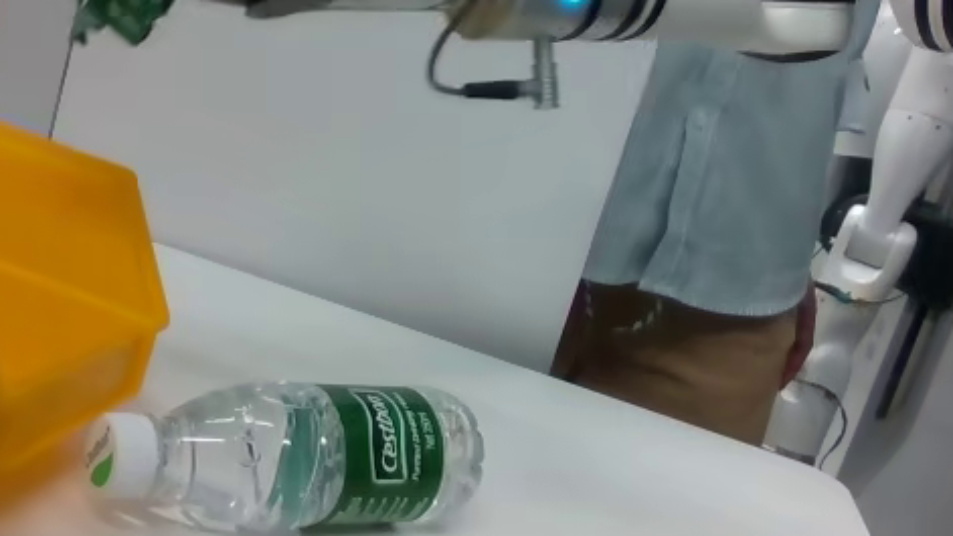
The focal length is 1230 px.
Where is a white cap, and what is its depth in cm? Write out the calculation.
Pixel: (122, 443)
Endpoints: (122, 413), (122, 498)
Apparent span = 498 - 413 = 85 px
Actual span: about 3.2 cm
Distance from the camera = focal length * actual span / apparent span = 1230 * 3.2 / 85 = 46.3 cm
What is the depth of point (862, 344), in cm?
199.3
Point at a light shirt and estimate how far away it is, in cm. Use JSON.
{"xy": [711, 215], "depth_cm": 101.7}
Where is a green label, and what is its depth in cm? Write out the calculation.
Pixel: (393, 423)
Endpoints: (381, 388), (383, 521)
Apparent span = sqrt((383 - 381)^2 + (521 - 388)^2) = 133 px
Actual span: about 5.7 cm
Distance from the camera = focal length * actual span / apparent span = 1230 * 5.7 / 133 = 52.7 cm
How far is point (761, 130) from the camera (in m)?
1.010
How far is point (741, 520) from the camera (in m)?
0.692
